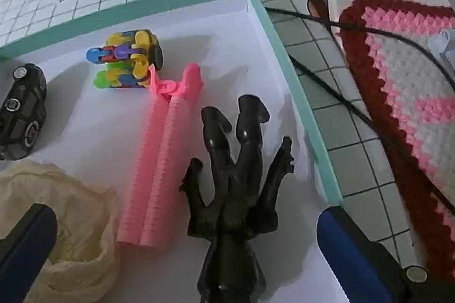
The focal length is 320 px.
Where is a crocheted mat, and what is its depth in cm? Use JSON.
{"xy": [409, 71], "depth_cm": 19.0}
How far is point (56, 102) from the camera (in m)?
0.23
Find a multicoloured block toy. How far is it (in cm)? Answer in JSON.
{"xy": [126, 60], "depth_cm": 19.2}
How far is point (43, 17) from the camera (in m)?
0.32
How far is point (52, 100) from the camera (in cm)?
22.6
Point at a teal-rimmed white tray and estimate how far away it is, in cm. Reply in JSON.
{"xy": [299, 107], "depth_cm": 15.4}
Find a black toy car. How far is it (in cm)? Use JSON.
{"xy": [18, 112], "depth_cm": 19.0}
